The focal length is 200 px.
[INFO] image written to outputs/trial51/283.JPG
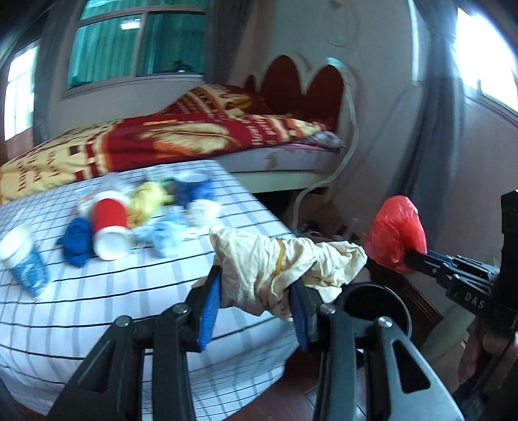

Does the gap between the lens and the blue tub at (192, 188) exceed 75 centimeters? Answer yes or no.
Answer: no
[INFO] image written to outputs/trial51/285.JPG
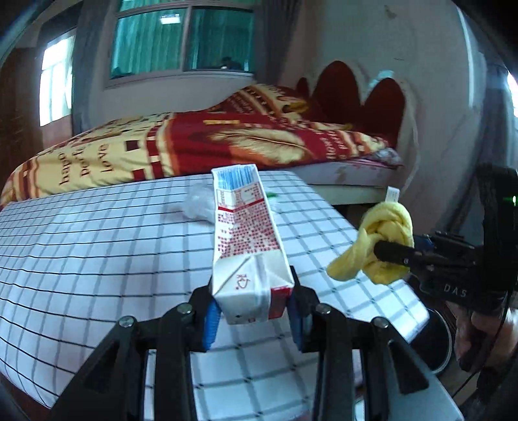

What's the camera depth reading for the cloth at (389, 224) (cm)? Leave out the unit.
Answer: 15.4
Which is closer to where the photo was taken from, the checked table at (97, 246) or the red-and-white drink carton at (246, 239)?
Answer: red-and-white drink carton
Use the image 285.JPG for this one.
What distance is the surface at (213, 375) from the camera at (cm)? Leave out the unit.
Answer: 14.1
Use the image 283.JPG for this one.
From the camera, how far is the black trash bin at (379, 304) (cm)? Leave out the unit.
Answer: 48.0
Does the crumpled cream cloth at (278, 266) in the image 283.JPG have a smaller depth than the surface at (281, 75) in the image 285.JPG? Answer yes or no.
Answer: yes
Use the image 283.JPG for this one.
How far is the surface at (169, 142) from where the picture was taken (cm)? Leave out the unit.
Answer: 54.5
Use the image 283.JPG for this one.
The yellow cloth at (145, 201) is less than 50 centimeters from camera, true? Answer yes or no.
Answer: yes
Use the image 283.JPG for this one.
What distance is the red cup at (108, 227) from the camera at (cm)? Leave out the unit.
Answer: 19.5
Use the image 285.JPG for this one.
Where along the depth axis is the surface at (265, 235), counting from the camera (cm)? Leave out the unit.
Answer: 10.1
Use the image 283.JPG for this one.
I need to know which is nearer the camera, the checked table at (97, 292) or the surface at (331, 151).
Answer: checked table at (97, 292)
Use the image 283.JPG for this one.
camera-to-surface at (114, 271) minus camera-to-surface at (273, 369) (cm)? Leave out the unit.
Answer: -16.7
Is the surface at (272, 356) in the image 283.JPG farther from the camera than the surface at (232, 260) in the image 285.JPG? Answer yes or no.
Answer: yes
